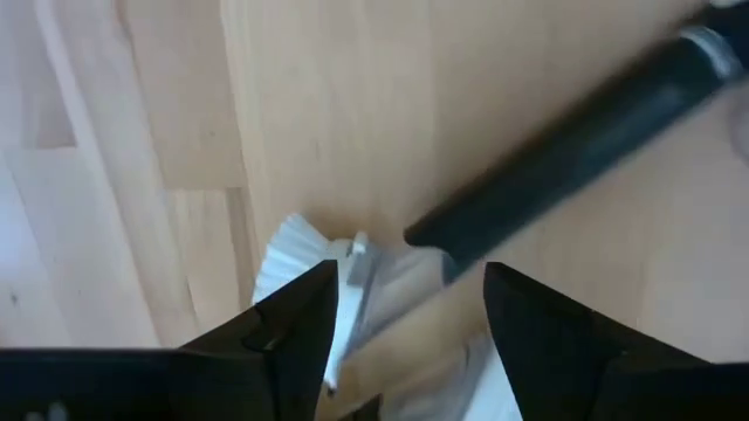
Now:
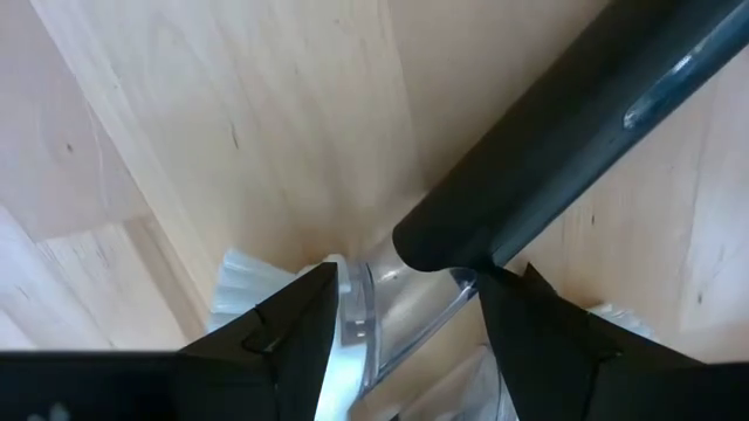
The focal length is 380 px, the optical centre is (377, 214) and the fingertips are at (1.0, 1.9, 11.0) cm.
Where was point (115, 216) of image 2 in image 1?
[222, 184]
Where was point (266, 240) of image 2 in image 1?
[317, 217]
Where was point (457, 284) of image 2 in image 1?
[444, 273]
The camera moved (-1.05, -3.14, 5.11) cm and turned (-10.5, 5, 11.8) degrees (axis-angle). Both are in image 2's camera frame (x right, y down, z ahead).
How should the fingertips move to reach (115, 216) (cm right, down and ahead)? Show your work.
In image 1: (222, 184)
Lens distortion: small
With the camera's turn undone = (222, 184) rotated by (10.5, -5, -11.8) degrees = (167, 148)
Parallax in y = 148 − 216 = -68 px
Pixels from centre = 148 − 214 = -66 px
Depth = (focal length × move down − pixels from centre × move ahead) ÷ parallax = (380 × (-3.14) − (-66) × 5.11) ÷ (-68) = (-1193.2 − (-337.26)) ÷ (-68) = -855.94 ÷ (-68) = 12.6 cm
Right of the camera = (x − centre x) × depth ÷ focal length = (115 − 377) × 12.6 ÷ 380 = -8.7 cm
Down from the camera = (y − centre y) × depth ÷ focal length = (216 − 214) × 12.6 ÷ 380 = 0.1 cm
Offset = (right, down, depth) − fingertips = (-8.7, 0.1, 12.6) − (1.0, 1.9, 11.0) = (-9.7, -1.8, 1.6) cm
Between the fingers? no
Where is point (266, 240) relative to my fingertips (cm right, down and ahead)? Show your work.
In image 1: (317, 217)
Lens distortion: small
With the camera's turn undone = (317, 217) rotated by (10.5, -5, -11.8) degrees = (276, 163)
Parallax in y = 163 − 240 = -77 px
Pixels from centre = 163 − 214 = -51 px
Depth = (focal length × move down − pixels from centre × move ahead) ÷ parallax = (380 × (-3.14) − (-51) × 5.11) ÷ (-77) = (-1193.2 − (-260.61)) ÷ (-77) = -932.59 ÷ (-77) = 12.1 cm
Right of the camera = (x − centre x) × depth ÷ focal length = (266 − 377) × 12.1 ÷ 380 = -3.5 cm
Down from the camera = (y − centre y) × depth ÷ focal length = (240 − 214) × 12.1 ÷ 380 = 0.8 cm
Offset = (right, down, depth) − fingertips = (-3.5, 0.8, 12.1) − (1.0, 1.9, 11.0) = (-4.5, -1.1, 1.1) cm
Between the fingers? maybe
